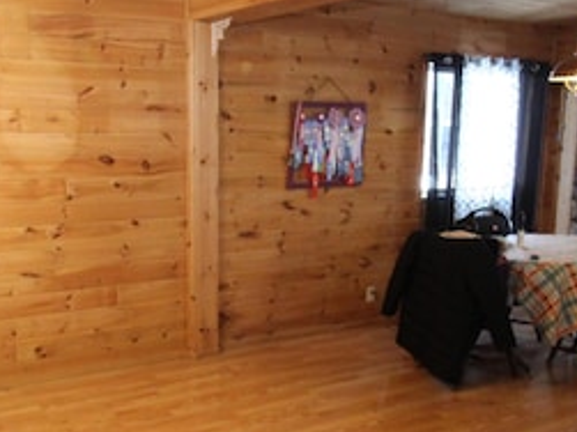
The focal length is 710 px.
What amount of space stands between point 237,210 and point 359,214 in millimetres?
1178

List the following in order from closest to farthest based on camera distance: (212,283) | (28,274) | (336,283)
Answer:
(28,274) → (212,283) → (336,283)

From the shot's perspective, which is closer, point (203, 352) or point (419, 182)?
point (203, 352)

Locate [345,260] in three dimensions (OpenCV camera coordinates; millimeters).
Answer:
(435, 375, 5805)

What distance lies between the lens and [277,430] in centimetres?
360

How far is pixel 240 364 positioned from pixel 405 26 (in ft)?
10.2

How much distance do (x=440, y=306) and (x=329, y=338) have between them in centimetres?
119

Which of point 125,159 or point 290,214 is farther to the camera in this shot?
point 290,214

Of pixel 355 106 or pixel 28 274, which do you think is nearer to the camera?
pixel 28 274

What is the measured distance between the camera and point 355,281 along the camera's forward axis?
587cm

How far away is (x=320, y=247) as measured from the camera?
5.64m

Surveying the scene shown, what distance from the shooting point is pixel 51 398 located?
3.92m

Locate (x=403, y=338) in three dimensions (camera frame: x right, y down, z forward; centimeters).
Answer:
(73, 82, 475)

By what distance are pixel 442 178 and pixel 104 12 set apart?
3.27 meters

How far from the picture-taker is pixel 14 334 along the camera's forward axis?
4.08 meters

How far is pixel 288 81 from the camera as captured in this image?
17.7 ft

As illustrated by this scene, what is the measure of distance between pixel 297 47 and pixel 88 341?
8.65ft

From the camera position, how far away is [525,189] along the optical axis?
6.97m

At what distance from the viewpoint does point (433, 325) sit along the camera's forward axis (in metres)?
4.49

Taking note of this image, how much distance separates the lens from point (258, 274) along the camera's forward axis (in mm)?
5292

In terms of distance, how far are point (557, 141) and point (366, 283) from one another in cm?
257

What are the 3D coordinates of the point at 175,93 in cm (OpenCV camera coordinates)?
(-75, -79, 467)

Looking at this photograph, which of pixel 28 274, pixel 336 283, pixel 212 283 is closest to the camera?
pixel 28 274
